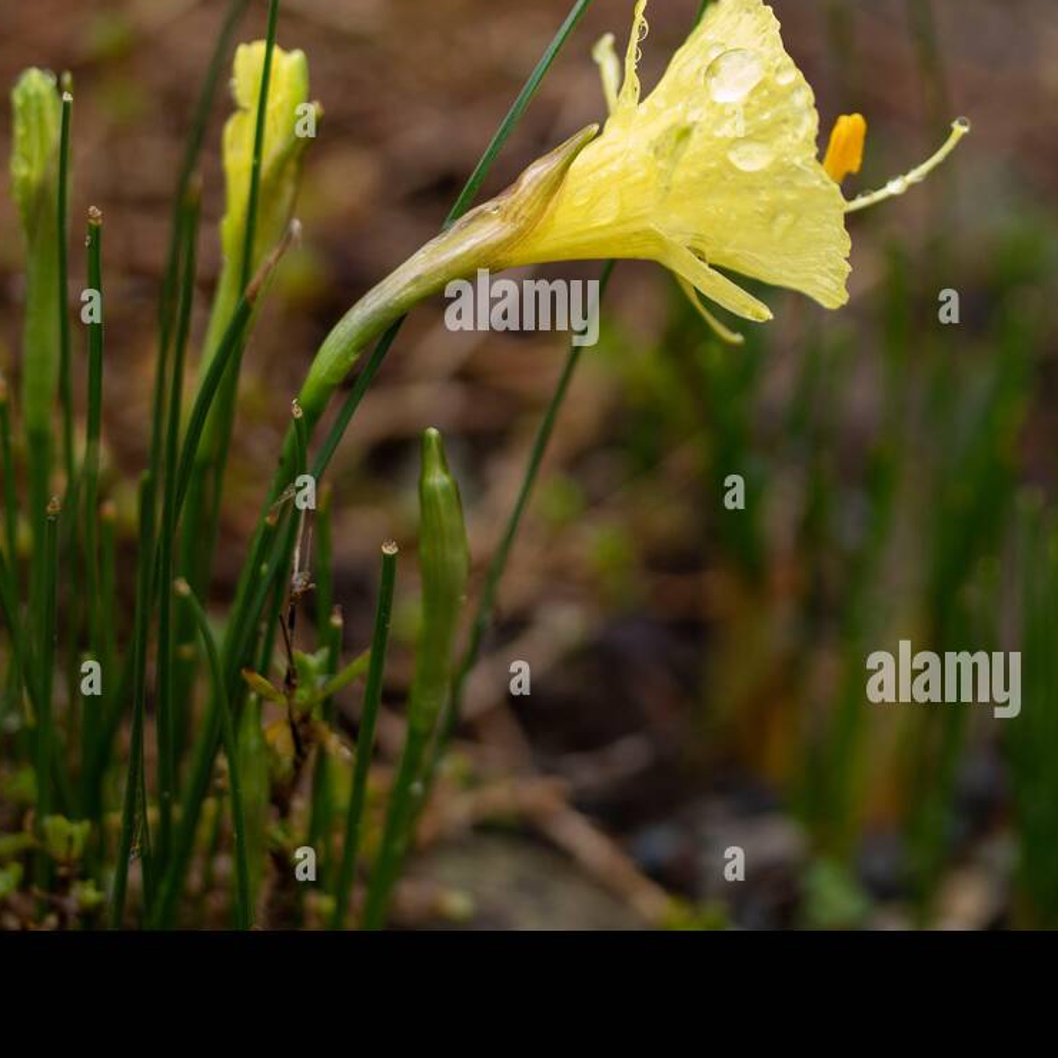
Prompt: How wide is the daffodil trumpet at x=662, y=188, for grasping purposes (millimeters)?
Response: approx. 22 mm

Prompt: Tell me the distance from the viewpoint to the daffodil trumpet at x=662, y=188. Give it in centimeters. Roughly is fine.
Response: approx. 17 cm

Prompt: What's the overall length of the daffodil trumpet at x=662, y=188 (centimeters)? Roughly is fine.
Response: approx. 5 cm

